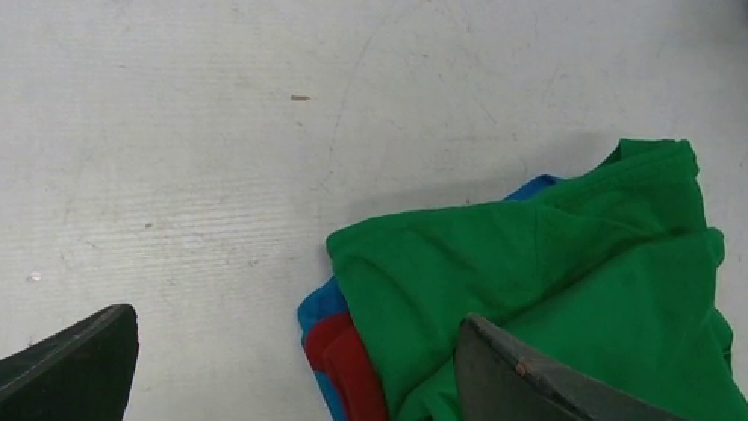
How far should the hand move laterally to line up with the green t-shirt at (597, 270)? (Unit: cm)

right: 15.1 cm

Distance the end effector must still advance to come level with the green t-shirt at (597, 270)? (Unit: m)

0.110 m

